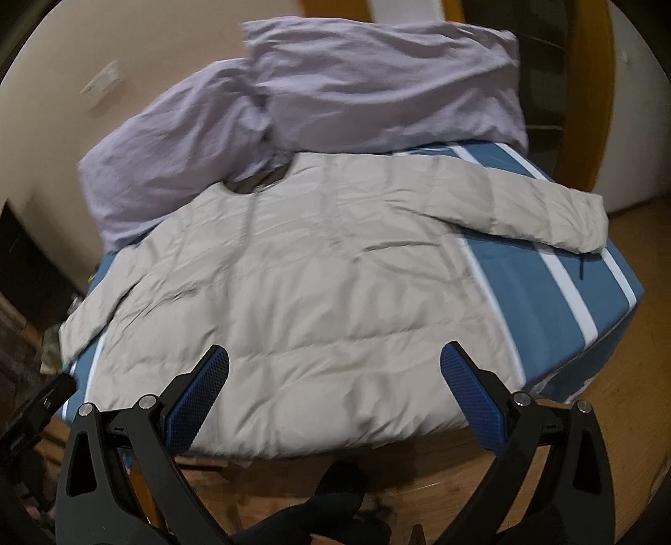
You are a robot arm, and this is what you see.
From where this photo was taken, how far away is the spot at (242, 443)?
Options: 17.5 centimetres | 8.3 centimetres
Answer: 17.5 centimetres
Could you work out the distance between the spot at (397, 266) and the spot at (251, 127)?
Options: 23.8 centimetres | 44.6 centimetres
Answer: 44.6 centimetres
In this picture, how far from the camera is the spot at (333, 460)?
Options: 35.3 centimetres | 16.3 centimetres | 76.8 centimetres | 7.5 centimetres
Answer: 76.8 centimetres
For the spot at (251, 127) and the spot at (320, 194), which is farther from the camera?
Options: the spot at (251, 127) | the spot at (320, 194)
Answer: the spot at (251, 127)
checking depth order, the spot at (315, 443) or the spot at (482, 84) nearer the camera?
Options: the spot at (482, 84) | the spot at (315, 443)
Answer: the spot at (315, 443)
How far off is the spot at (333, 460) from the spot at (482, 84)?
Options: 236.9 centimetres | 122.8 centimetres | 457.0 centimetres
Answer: 122.8 centimetres
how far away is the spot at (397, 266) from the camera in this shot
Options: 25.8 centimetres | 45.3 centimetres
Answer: 25.8 centimetres
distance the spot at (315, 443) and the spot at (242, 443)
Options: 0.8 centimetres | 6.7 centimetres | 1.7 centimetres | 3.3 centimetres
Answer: 6.7 centimetres
